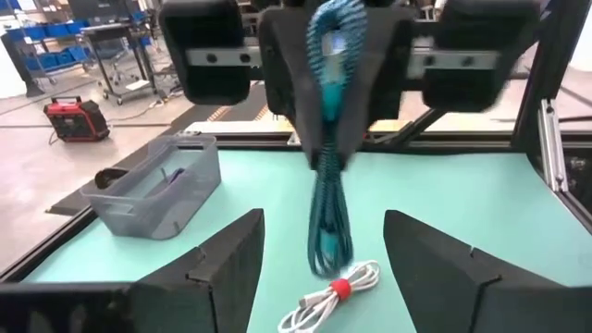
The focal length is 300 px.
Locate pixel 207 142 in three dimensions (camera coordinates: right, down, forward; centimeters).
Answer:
(-19.3, -5.8, 63.6)

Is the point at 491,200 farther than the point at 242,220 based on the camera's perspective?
Yes

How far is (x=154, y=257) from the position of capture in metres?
0.447

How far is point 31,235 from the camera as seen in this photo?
6.619 feet

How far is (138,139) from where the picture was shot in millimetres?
3373

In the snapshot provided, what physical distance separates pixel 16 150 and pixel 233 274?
4646 millimetres

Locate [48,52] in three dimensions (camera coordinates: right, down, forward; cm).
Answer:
(-406.7, -191.6, 481.3)

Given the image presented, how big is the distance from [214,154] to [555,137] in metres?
0.613

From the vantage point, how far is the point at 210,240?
78 mm

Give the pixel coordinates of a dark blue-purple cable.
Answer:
(178,173)

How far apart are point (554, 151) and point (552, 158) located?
14mm

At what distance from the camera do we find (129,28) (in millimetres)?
4377

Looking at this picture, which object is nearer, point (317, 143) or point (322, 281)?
point (317, 143)

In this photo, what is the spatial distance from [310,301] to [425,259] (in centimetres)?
28.0

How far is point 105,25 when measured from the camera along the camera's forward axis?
4.296m

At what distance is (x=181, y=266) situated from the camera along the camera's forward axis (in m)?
0.064

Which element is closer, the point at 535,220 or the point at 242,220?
the point at 242,220

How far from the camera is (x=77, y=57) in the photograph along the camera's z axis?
4.894 meters
